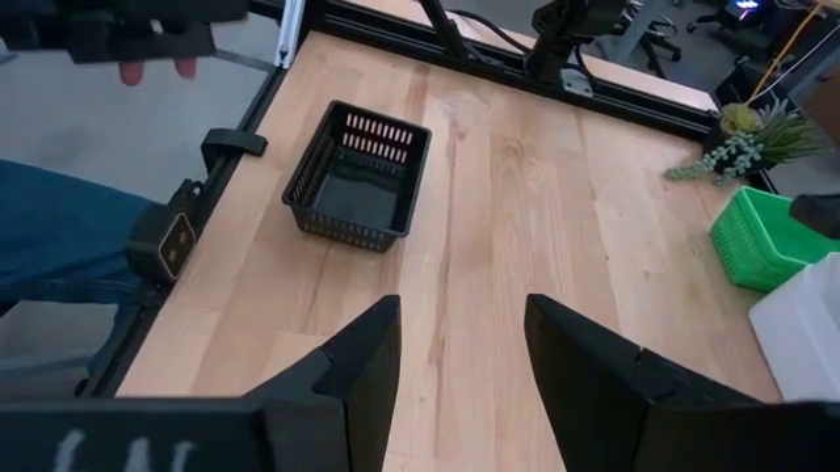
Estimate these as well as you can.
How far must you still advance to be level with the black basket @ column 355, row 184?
~353 millimeters

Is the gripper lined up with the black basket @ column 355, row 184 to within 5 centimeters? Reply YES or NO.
NO

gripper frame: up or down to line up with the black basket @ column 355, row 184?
down

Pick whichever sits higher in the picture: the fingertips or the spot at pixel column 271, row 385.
the fingertips

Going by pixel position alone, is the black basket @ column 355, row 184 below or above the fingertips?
above

